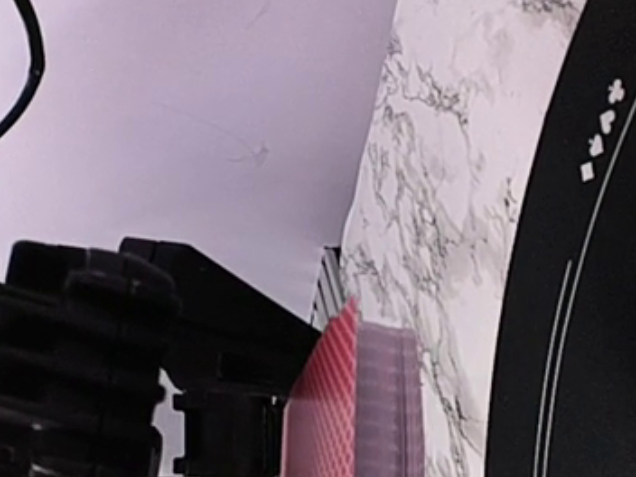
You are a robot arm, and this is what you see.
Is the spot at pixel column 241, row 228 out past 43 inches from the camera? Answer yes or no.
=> no
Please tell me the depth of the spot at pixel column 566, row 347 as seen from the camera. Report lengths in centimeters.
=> 22.2 centimeters.
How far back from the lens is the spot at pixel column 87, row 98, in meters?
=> 0.551 meters, roughly.
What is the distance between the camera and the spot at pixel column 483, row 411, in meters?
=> Looks like 0.286 meters.
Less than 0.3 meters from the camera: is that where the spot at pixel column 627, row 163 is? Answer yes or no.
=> yes
